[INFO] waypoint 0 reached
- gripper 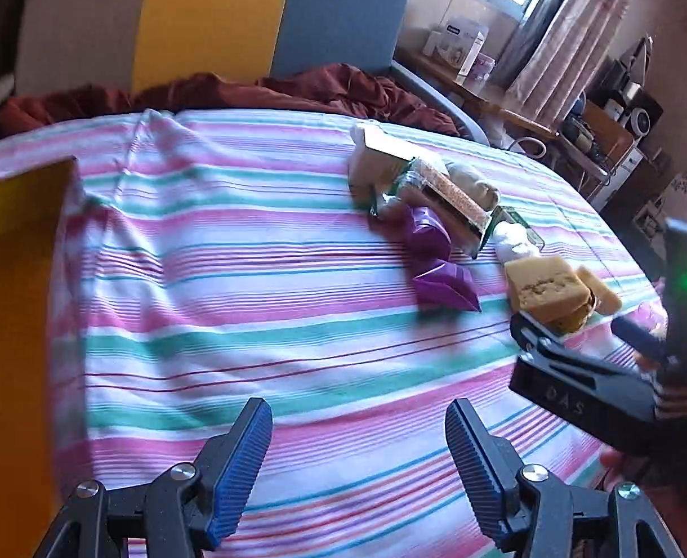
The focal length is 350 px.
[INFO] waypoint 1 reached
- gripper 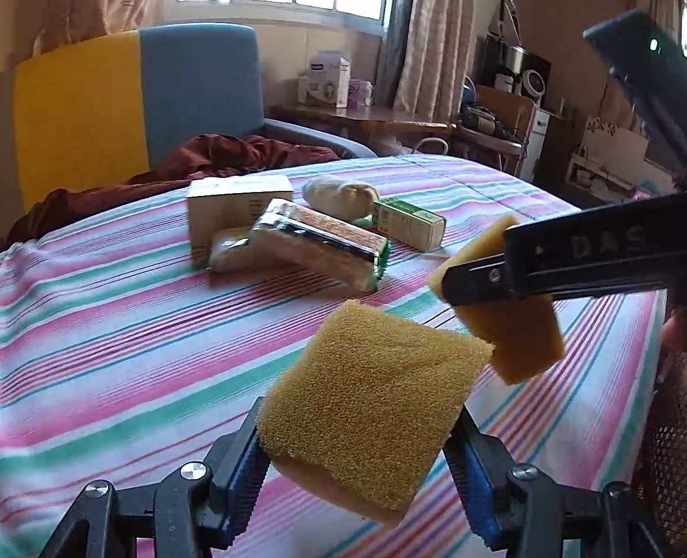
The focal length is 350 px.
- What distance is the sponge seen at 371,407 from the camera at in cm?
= 9.3
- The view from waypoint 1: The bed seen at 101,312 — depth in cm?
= 20.7
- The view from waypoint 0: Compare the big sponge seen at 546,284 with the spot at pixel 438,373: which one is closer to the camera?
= spot at pixel 438,373
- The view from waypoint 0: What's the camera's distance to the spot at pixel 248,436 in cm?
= 9.1
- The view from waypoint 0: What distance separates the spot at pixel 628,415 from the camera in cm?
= 9.3
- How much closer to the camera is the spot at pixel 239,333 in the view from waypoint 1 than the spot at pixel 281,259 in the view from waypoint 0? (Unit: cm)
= 4.5
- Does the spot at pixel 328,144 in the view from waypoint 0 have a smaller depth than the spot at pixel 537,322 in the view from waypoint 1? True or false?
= false
